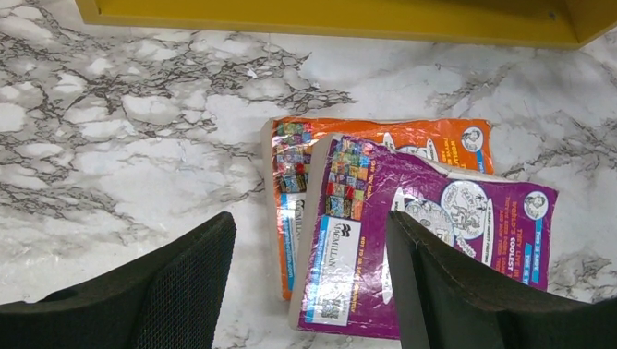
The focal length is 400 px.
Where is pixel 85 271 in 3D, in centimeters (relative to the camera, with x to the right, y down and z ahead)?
(-14.4, 6.3, 26.6)

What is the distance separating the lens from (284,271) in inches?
10.88

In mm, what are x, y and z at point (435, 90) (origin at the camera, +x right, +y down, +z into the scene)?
(123, -81, 380)

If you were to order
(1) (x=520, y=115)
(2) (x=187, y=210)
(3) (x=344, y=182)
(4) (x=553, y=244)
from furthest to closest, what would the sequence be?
(1) (x=520, y=115) → (4) (x=553, y=244) → (2) (x=187, y=210) → (3) (x=344, y=182)

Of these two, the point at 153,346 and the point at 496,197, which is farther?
the point at 496,197

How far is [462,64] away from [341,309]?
28.0 cm

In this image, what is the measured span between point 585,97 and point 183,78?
16.97 inches

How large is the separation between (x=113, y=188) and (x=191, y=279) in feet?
0.680

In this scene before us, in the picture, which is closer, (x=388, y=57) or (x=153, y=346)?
(x=153, y=346)

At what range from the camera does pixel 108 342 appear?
6.6 centimetres

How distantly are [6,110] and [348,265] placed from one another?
252 millimetres

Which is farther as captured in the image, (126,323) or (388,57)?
(388,57)

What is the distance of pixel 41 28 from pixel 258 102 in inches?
6.43

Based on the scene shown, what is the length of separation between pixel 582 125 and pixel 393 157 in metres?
0.287

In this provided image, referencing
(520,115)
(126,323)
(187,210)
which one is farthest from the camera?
(520,115)

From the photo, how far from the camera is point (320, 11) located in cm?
35.4

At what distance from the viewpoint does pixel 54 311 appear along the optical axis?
2.25 inches

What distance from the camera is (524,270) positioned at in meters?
0.299

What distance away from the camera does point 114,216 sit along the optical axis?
27.9 centimetres

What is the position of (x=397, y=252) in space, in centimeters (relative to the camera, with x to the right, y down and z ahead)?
(2.9, 2.5, 12.8)

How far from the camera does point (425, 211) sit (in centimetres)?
28.2

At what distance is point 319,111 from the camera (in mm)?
341

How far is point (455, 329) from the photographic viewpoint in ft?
0.243
